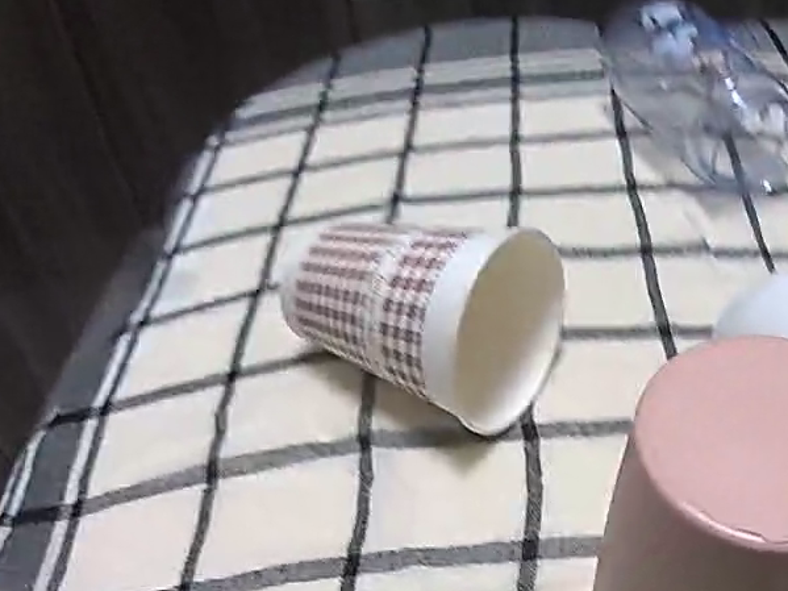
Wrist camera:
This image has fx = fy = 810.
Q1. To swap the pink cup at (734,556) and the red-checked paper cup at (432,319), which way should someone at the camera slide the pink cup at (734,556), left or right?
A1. Left

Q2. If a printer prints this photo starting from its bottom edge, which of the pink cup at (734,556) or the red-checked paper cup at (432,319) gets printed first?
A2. The pink cup

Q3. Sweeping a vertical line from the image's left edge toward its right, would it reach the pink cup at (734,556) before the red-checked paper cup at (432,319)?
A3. No

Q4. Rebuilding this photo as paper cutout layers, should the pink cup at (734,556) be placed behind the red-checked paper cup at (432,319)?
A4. No

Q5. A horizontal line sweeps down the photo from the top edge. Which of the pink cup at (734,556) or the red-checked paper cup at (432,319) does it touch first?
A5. The red-checked paper cup

